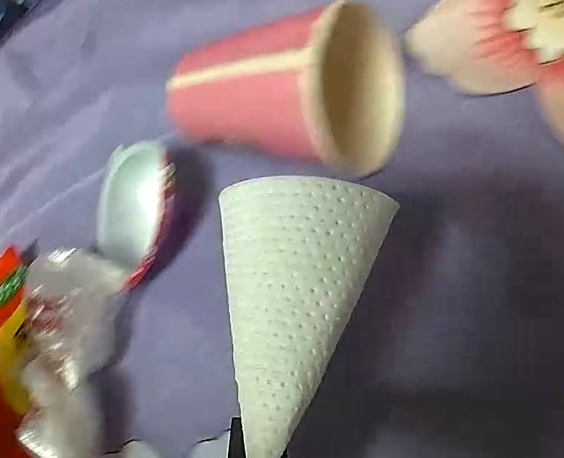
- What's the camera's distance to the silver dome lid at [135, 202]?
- approximately 21.3 centimeters
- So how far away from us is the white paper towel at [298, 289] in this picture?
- approximately 9.7 centimeters
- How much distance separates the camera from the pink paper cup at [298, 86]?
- approximately 14.5 centimeters
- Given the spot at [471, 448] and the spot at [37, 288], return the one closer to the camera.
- the spot at [471, 448]
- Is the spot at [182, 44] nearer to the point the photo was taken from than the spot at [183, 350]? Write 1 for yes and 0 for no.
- 0
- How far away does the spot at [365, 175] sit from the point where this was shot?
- approximately 18.7 centimeters
